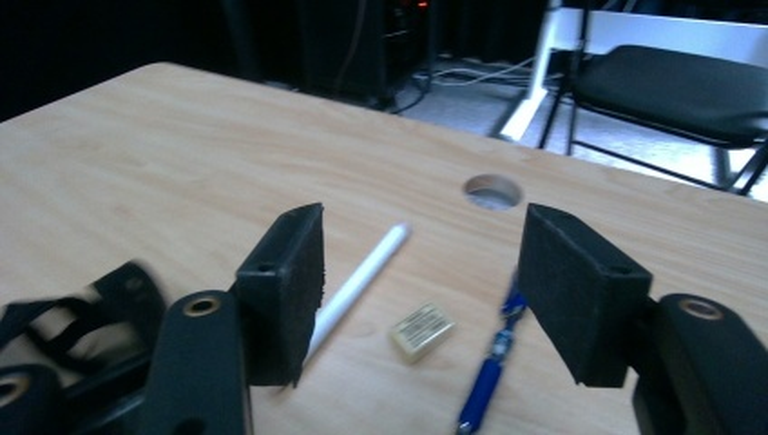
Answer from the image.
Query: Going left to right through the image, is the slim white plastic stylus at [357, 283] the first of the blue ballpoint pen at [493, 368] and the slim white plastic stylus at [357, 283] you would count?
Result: Yes.
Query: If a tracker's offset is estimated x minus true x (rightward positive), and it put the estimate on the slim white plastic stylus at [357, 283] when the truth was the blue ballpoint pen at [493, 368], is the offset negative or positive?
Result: Negative.
